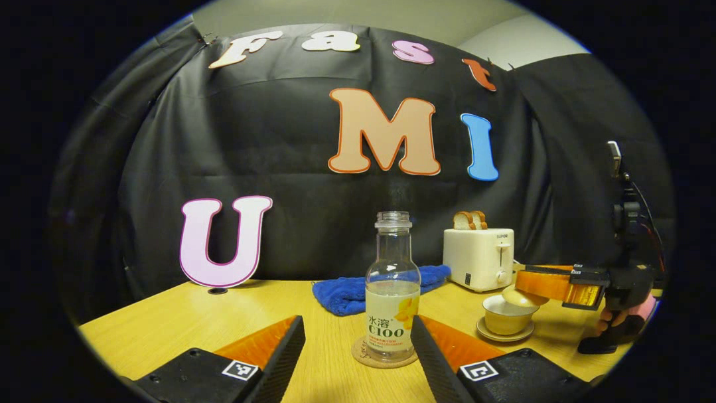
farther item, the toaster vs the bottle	the toaster
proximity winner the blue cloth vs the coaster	the coaster
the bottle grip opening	2.1 inches
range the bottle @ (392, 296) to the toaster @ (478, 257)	12.5 inches
